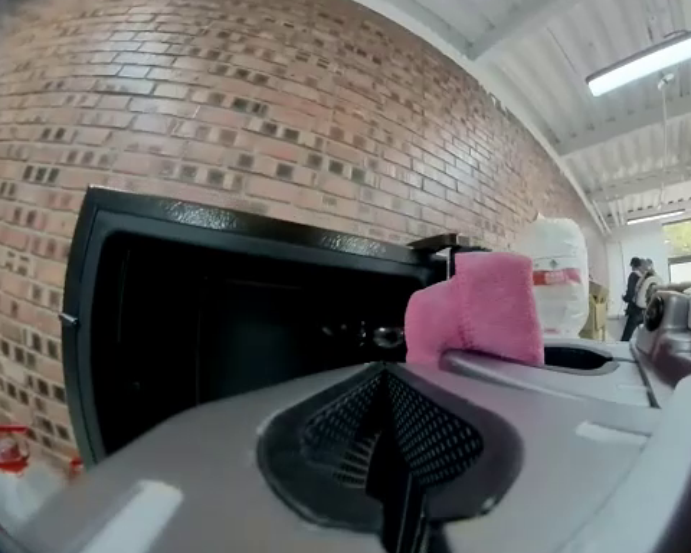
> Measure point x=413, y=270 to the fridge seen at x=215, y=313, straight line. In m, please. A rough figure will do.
0.41 m
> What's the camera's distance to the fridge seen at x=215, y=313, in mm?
428 mm
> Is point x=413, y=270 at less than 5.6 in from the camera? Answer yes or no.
No
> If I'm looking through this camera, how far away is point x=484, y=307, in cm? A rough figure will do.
9 cm
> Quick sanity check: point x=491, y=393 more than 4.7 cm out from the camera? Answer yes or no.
Yes
